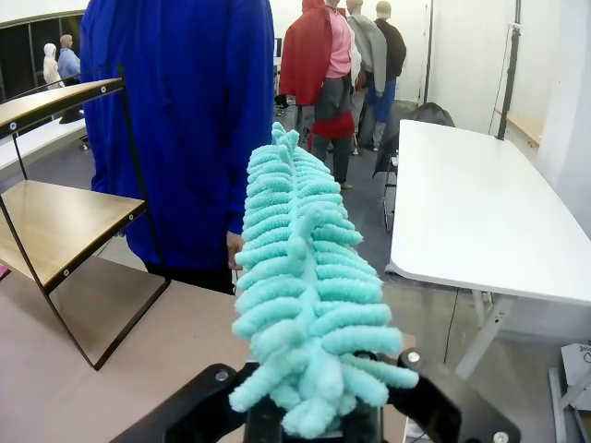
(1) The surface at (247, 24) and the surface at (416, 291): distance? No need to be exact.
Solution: 154 centimeters
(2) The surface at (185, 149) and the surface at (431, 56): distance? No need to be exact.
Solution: 333 centimeters
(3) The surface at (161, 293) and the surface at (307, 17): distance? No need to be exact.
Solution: 213 centimeters
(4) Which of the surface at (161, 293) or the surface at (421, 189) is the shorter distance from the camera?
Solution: the surface at (161, 293)
